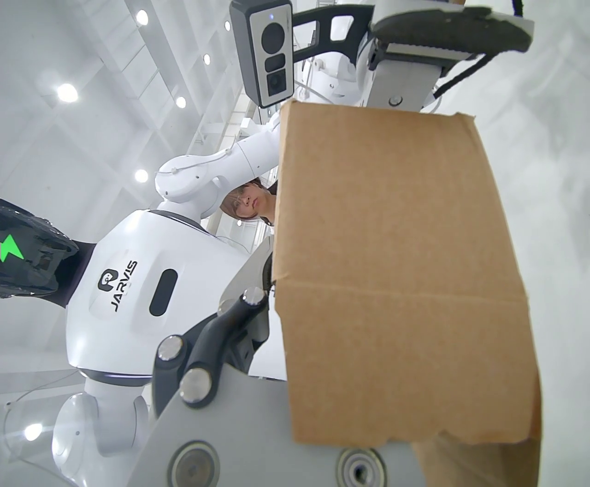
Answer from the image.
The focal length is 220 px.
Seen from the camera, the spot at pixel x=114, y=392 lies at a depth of 0.33 metres.
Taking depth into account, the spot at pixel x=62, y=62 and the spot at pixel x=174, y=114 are 1.86 metres apart.
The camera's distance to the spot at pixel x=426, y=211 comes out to 0.07 metres.
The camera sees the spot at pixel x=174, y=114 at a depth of 4.40 metres.
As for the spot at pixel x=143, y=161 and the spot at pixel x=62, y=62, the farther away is the spot at pixel x=143, y=161.
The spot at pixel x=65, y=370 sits 2.81 metres from the camera.
